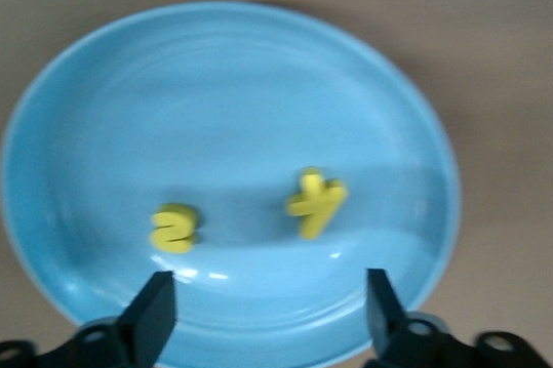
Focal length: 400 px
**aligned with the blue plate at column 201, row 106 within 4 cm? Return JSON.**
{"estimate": false}

